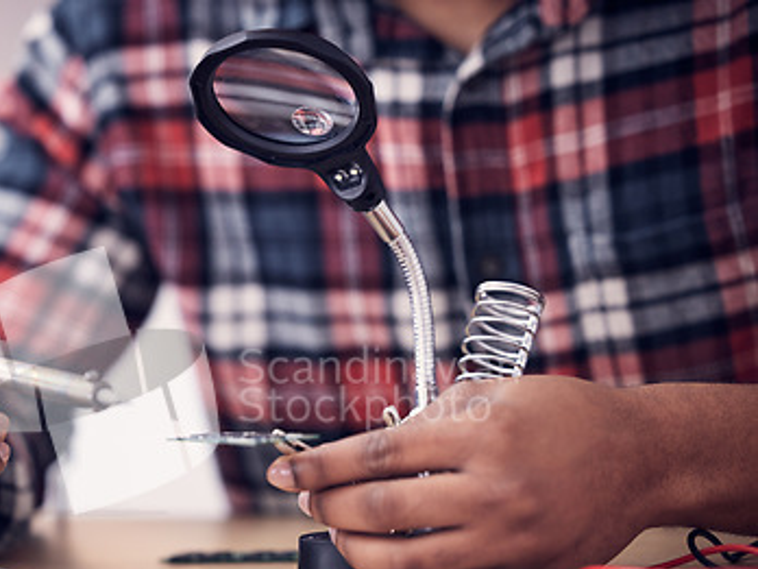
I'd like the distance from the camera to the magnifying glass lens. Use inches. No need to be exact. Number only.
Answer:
29
